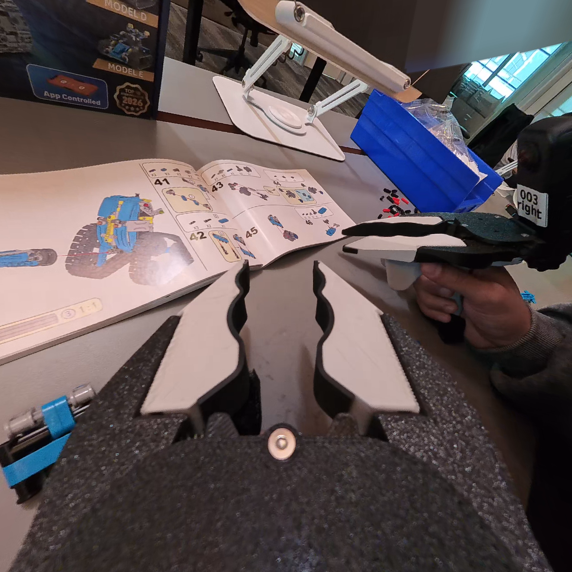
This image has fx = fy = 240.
- distance from camera to the open instruction booklet seen at (127, 235): 6.7 in
- the dark printed box seen at (74, 53) distance from lens: 7.7 in
- camera proximity the blue bin seen at (415, 153) vs the white stand seen at (277, 122): The white stand
- camera depth of the spot at (134, 109): 9.9 in
- camera-to-spot at (323, 366) distance: 2.9 in
- estimated depth of the spot at (14, 544): 3.6 in
- measured depth of the spot at (17, 431): 3.8 in
